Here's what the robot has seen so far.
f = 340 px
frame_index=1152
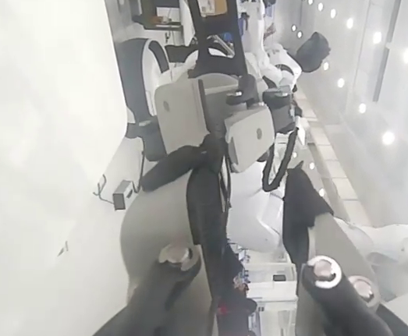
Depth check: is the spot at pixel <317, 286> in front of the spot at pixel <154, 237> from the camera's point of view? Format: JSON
{"value": true}
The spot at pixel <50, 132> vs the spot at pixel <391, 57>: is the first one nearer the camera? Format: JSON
{"value": true}
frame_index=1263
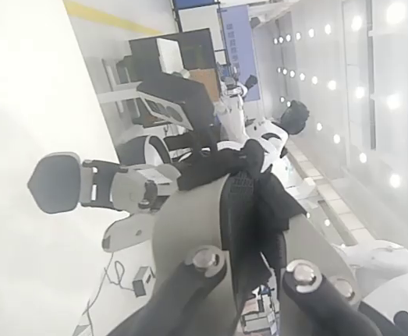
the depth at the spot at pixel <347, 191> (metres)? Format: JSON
{"value_m": 6.813}
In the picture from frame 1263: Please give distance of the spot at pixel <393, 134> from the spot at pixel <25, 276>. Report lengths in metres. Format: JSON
{"value_m": 6.023}
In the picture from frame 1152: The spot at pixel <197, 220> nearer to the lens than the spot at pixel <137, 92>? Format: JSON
{"value": true}
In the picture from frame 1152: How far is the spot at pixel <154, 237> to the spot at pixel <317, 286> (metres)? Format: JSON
{"value_m": 0.053}
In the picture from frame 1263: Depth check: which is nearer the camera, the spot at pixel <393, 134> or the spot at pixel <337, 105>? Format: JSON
{"value": "spot at pixel <393, 134>"}
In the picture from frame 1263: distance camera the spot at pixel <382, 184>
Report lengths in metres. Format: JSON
{"value_m": 5.934}
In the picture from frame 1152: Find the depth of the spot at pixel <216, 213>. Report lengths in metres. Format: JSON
{"value_m": 0.121}
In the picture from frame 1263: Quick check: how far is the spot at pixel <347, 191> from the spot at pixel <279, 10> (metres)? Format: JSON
{"value_m": 4.152}
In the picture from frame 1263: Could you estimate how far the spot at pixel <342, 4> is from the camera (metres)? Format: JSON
{"value_m": 6.177}
